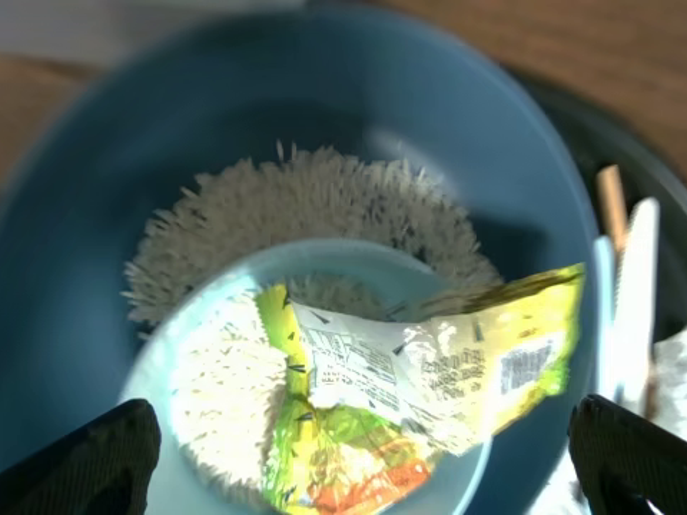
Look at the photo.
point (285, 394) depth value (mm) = 169
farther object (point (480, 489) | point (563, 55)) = point (563, 55)
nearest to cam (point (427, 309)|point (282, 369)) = point (427, 309)
